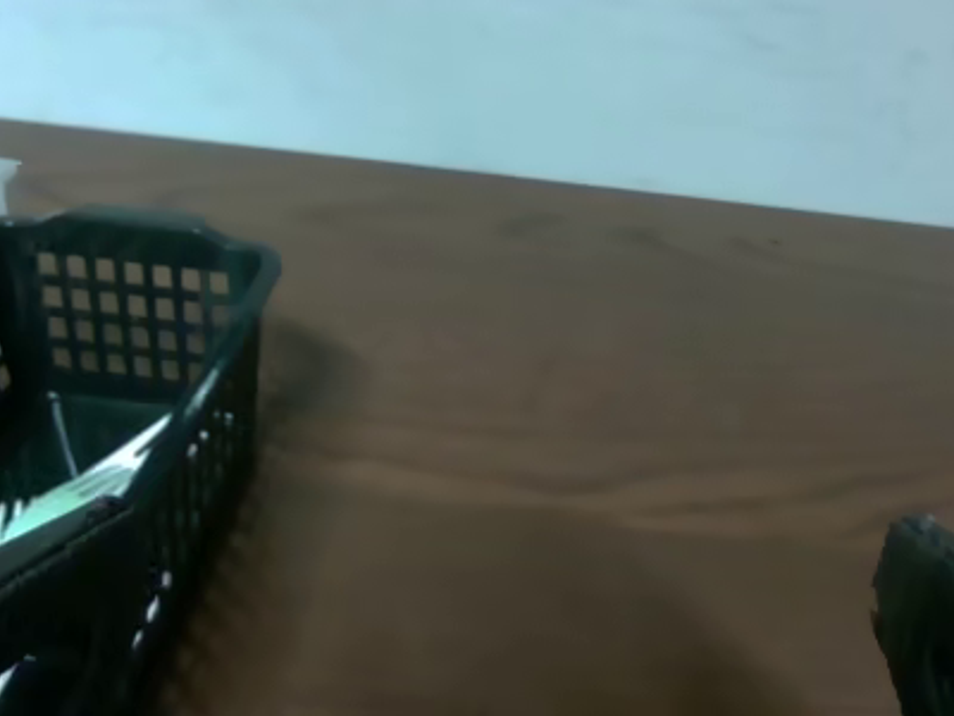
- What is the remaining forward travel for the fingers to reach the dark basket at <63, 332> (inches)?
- 8.6 inches
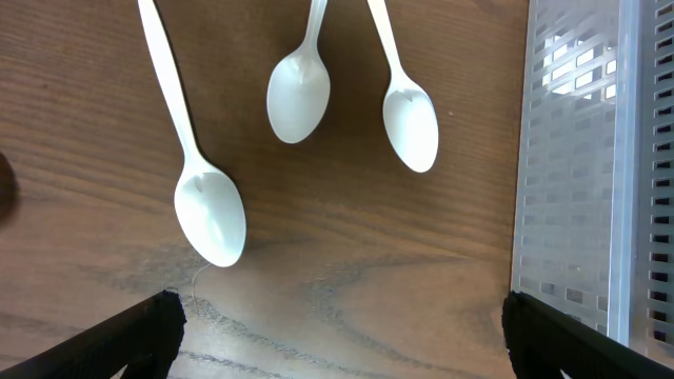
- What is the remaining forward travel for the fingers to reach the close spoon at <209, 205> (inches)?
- 4.1 inches
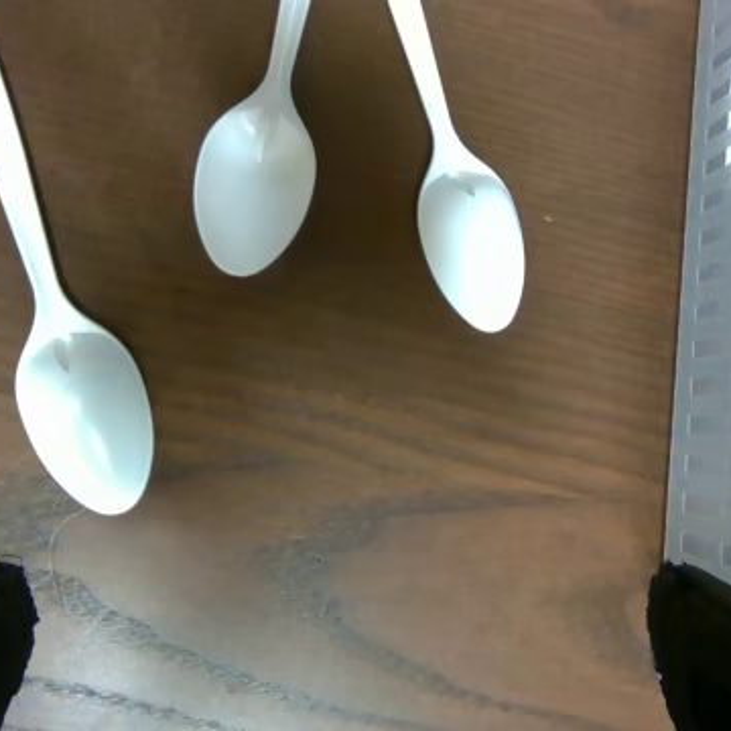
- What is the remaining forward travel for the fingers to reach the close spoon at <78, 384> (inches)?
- 4.1 inches
